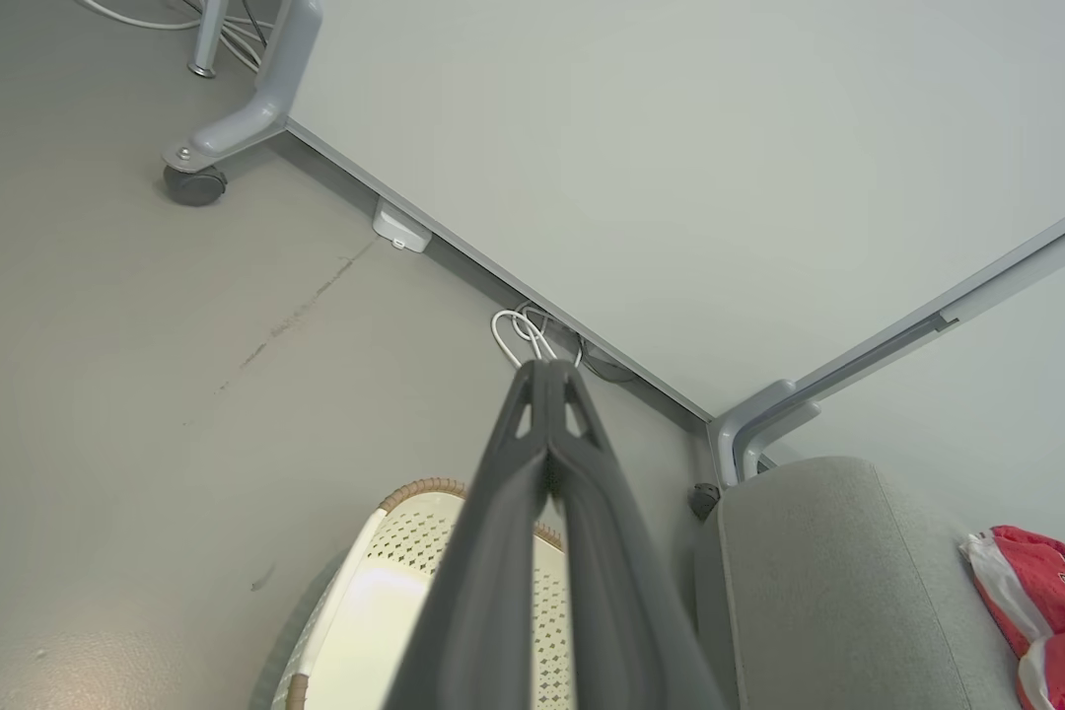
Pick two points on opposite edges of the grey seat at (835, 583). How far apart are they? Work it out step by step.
Actual span ≈ 32.2 cm
Opposite edges: (695, 583), (972, 583)
Apparent span = 972 - 695 = 277 px
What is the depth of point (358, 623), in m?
0.438
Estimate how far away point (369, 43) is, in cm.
62.5
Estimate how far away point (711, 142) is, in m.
0.648
